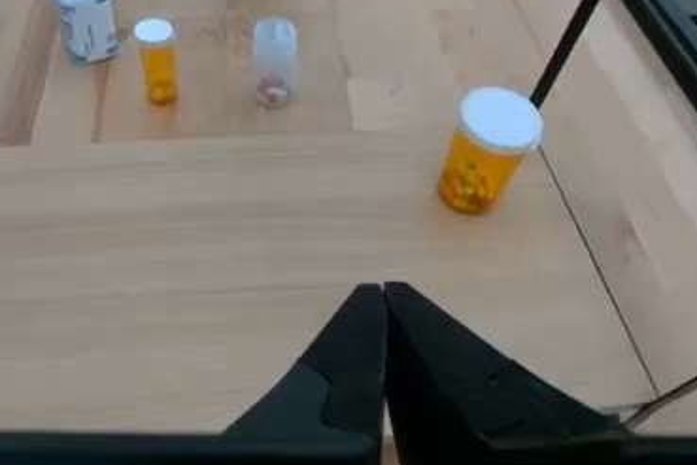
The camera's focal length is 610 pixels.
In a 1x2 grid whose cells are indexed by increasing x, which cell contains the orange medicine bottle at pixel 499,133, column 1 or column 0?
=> Column 1
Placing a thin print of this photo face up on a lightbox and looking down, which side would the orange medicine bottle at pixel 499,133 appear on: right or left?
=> Right
